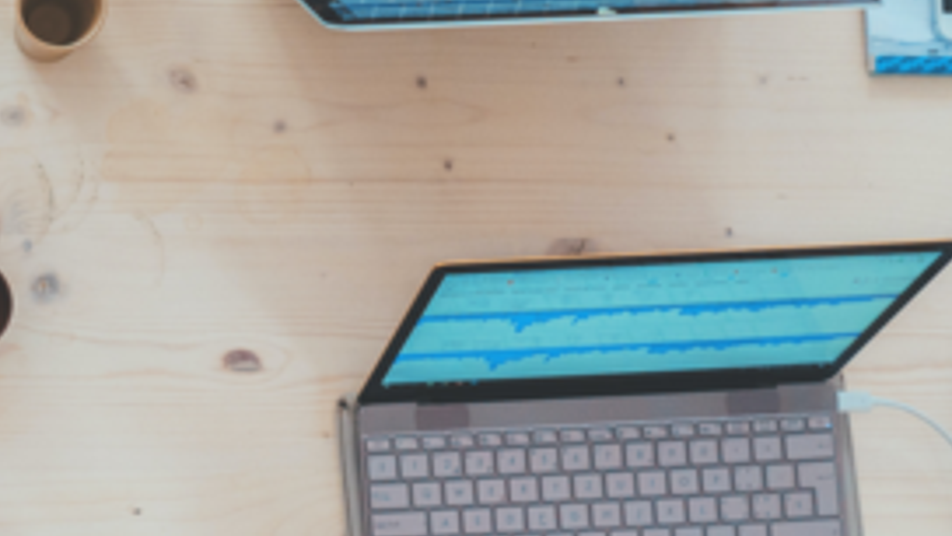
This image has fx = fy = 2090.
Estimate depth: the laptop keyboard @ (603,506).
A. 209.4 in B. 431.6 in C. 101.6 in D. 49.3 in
D. 49.3 in
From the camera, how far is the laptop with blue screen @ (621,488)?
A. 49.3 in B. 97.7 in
A. 49.3 in
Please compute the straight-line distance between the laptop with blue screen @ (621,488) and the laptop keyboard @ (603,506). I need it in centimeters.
1.5 cm
